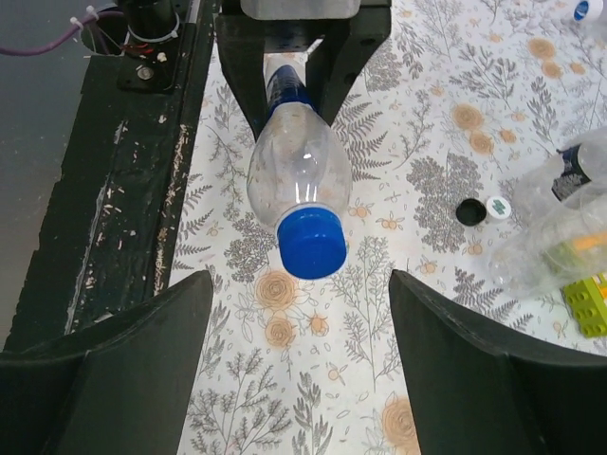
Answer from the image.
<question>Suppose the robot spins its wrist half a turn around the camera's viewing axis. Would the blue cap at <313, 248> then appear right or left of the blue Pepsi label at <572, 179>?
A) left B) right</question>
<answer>B</answer>
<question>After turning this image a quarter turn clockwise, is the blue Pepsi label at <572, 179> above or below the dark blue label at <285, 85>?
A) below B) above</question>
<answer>A</answer>
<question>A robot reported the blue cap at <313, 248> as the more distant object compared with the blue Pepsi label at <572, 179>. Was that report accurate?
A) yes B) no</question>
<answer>B</answer>
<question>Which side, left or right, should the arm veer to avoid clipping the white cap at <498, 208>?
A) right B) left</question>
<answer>B</answer>
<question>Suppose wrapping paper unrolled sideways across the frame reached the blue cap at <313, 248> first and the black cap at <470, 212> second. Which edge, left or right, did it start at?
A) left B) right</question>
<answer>A</answer>
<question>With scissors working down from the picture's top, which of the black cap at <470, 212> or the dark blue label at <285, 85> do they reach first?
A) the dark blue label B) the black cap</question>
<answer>A</answer>
